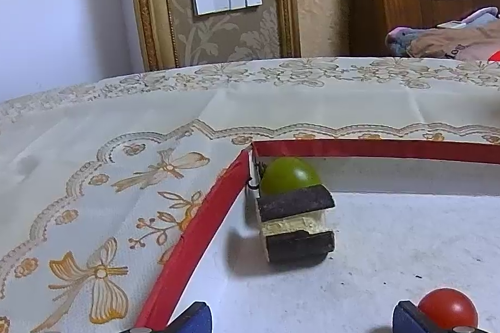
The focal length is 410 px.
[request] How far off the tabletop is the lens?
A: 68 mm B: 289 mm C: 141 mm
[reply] C
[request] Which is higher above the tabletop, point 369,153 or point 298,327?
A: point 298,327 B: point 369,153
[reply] B
